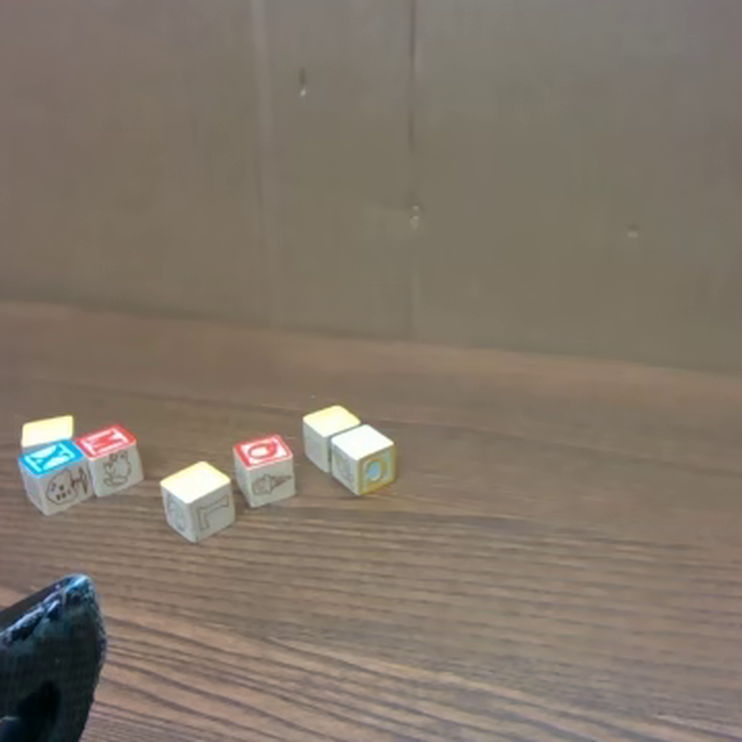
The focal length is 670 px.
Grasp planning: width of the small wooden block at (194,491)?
39 millimeters
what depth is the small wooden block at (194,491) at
379 millimeters
